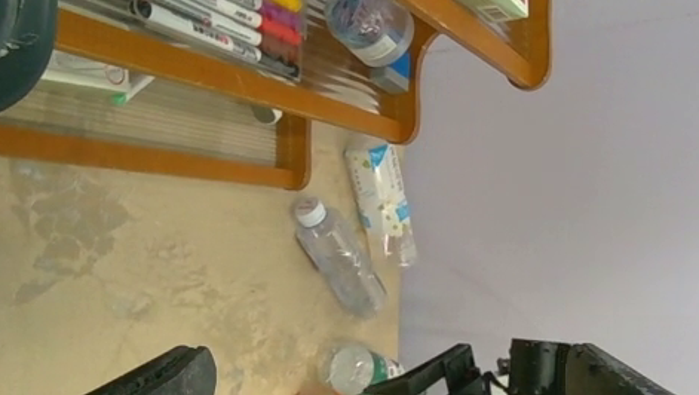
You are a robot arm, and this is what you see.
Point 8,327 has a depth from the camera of 47.9 cm.
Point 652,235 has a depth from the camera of 81.0 cm.
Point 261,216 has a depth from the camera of 70.9 cm.
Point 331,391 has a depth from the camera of 75.5 cm.
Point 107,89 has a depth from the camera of 49.6 cm.
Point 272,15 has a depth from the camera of 47.3 cm.
